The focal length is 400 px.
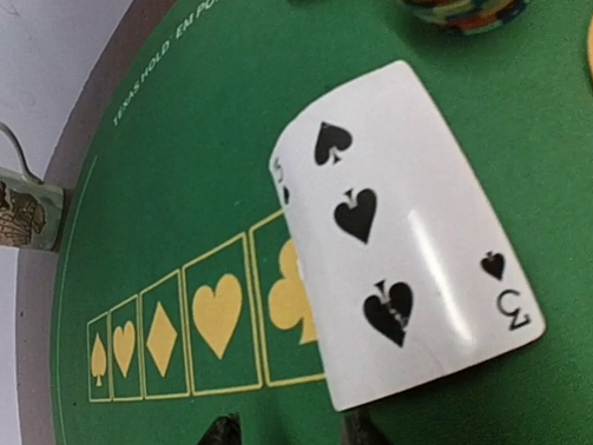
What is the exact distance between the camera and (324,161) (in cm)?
11.0

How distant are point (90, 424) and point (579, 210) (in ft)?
0.938

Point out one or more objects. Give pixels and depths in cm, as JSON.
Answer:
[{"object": "printed club box", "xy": [288, 303], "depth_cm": 12.0}]

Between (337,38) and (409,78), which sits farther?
(337,38)

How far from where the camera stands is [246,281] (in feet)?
0.446

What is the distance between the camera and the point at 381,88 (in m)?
0.106

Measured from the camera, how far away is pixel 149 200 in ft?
0.678

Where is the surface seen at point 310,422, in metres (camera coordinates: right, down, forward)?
(0.004, 0.057, 0.104)

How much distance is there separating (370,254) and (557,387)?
52mm

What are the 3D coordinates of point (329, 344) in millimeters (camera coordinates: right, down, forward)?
(9, 31, 99)

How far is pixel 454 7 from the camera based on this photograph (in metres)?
0.082

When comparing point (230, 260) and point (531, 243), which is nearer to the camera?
point (531, 243)

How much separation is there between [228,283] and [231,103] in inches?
3.12

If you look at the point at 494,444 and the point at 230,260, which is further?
the point at 230,260

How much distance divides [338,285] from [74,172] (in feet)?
1.213

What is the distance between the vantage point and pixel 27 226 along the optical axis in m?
0.347

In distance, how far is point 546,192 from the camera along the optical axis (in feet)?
0.244

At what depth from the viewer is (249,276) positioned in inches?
5.33
